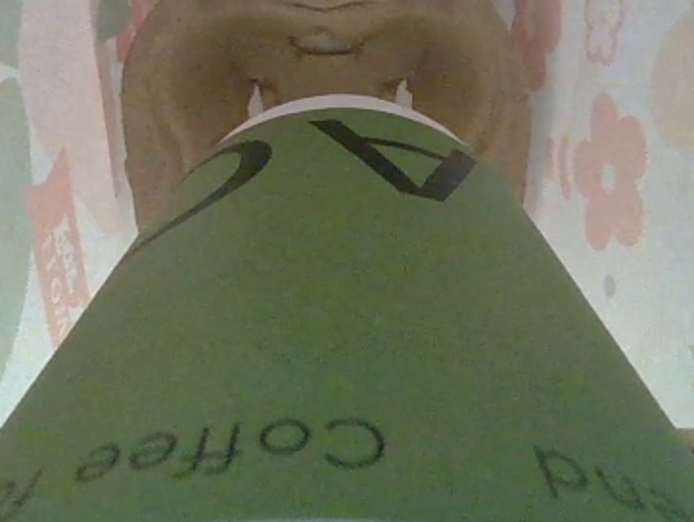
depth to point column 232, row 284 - 0.07 m
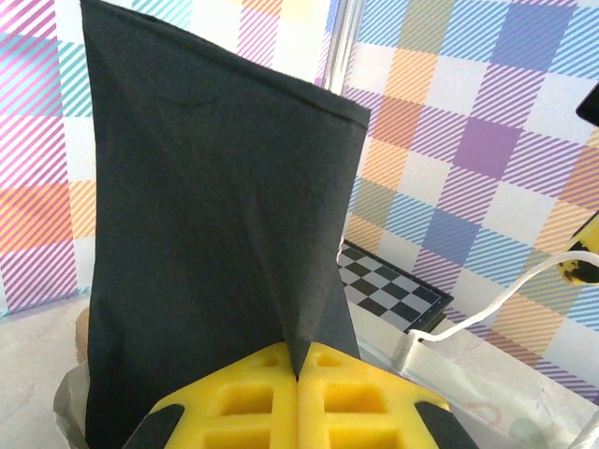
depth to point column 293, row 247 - 0.07 m
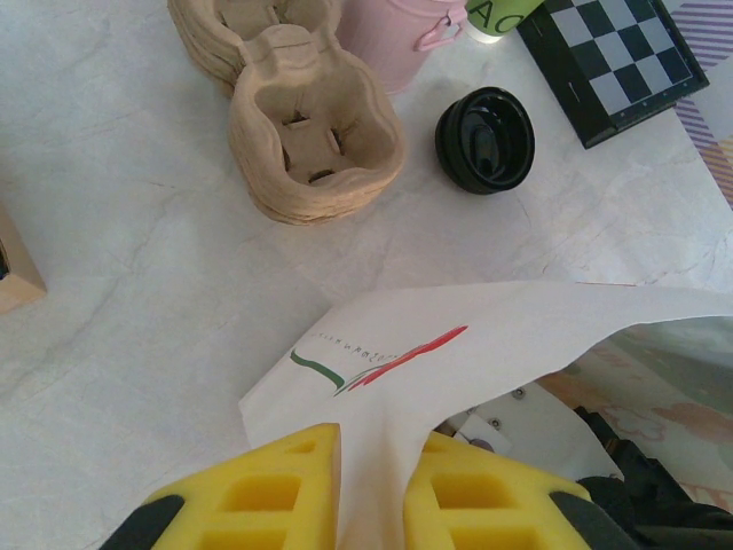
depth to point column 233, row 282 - 0.33 m
